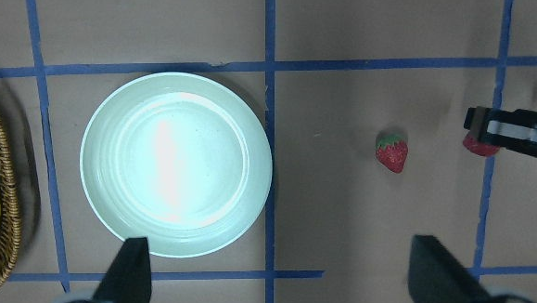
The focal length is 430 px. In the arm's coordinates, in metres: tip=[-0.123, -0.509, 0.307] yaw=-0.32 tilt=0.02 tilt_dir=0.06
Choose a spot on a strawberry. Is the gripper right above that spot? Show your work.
Strawberry: at (391, 147)
Spot straight below the gripper: (260, 125)
Error right in the picture ≈ 0.132 m
Error up in the picture ≈ -0.025 m
Picture right, in the arm's axes = (cos(yaw), sin(yaw)) = (cos(-0.32), sin(-0.32)) = (0.949, -0.315)
Picture up, in the arm's axes = (-sin(yaw), cos(yaw)) = (0.315, 0.949)
Move = error right · picture right + error up · picture up = 0.132 · (0.949, -0.315) + (-0.025) · (0.315, 0.949) = (0.117, -0.065) m
Goal = tip + move = (-0.123, -0.509) + (0.117, -0.065) = (-0.006, -0.574) m
Distance to move = √(0.117² + (-0.065)²) = 0.134 m
Lined up (within 0.02 m)? 0.134 ≥ 0.02, so no
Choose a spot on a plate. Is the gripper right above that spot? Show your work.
Plate: at (175, 156)
Spot straight below the gripper: (260, 125)
Error right in the picture ≈ -0.091 m
Error up in the picture ≈ -0.035 m
Picture right, in the arm's axes = (cos(yaw), sin(yaw)) = (cos(-0.32), sin(-0.32)) = (0.949, -0.315)
Picture up, in the arm's axes = (-sin(yaw), cos(yaw)) = (0.315, 0.949)
Move = error right · picture right + error up · picture up = -0.091 · (0.949, -0.315) + (-0.035) · (0.315, 0.949) = (-0.097, -0.005) m
Goal = tip + move = (-0.123, -0.509) + (-0.097, -0.005) = (-0.220, -0.514) m
Distance to move = √((-0.097)² + (-0.005)²) = 0.097 m
Lined up (within 0.02 m)? 0.097 ≥ 0.02, so no
